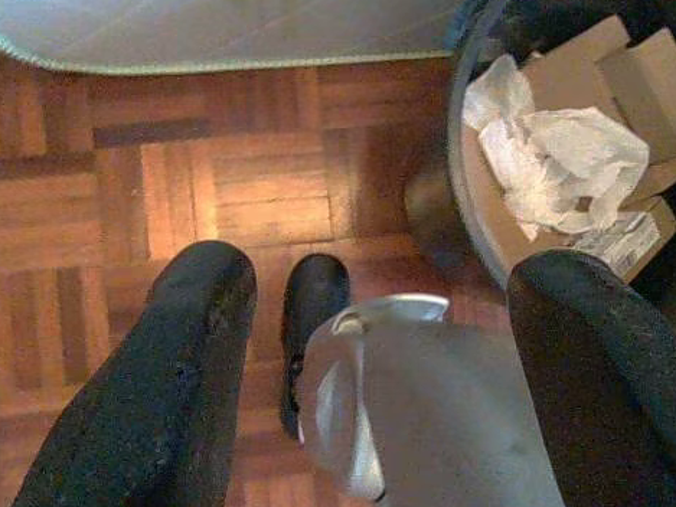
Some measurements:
Operator: Based on this photo, what's the distance between the spot at pixel (41, 42) and the spot at pixel (211, 97)? In millimeters, please. Number only.
Robot: 170
Operator: distance from the spot at pixel (157, 22) to the spot at pixel (349, 156)? In millimeters, please. Number only.
Robot: 234
Operator: checking depth order, the spot at pixel (74, 419) or the spot at pixel (211, 97) nearer the camera?
Robot: spot at pixel (74, 419)
Operator: depth from camera for the spot at pixel (303, 316)
In millimeters, please. Number only.
Robot: 613
Operator: What depth does the camera see the spot at pixel (157, 22) at? In millimeters, please. Number only.
Robot: 541
